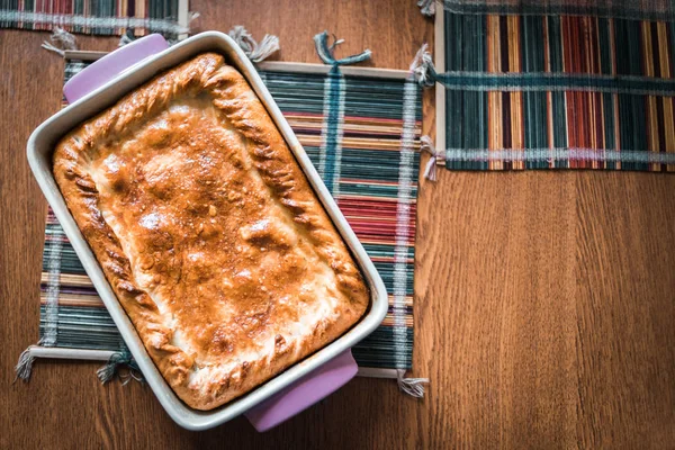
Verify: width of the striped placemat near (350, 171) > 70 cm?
no
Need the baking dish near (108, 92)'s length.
36.8 cm
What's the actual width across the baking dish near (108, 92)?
22.6 cm
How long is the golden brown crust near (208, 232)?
29.0 cm
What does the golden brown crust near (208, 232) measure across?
20.4 cm
